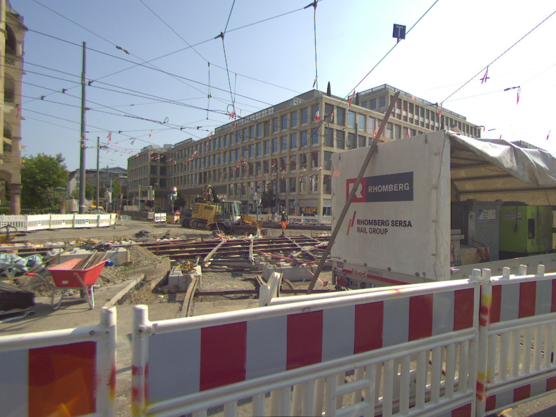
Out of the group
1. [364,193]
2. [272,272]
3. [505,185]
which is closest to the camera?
[364,193]

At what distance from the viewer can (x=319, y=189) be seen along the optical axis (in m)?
54.5

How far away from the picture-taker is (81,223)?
86.6 feet

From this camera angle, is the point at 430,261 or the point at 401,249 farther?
the point at 401,249

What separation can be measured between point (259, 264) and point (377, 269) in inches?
278

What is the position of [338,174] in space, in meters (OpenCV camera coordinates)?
(0.95, -0.52, 5.37)

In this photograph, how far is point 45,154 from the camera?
52.7 m

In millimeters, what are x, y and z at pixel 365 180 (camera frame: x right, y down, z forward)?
(1267, -393, 4913)

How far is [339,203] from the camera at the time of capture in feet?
17.5

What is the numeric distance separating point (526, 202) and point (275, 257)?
9405 mm

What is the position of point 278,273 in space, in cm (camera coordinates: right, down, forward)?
(3, 184, 1010)

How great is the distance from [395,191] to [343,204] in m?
0.70

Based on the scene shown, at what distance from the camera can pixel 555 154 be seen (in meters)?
5.44

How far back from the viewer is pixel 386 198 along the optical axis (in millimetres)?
4603

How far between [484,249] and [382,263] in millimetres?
1771

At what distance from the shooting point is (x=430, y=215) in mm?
3970

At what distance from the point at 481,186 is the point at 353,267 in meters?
3.73

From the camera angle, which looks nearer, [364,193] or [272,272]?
[364,193]

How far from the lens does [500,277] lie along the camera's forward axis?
457cm

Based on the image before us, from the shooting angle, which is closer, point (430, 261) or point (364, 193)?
point (430, 261)

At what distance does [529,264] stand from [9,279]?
914cm

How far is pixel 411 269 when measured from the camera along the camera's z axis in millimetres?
4211

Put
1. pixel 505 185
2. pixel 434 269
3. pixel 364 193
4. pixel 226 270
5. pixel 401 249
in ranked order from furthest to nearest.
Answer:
pixel 226 270, pixel 505 185, pixel 364 193, pixel 401 249, pixel 434 269
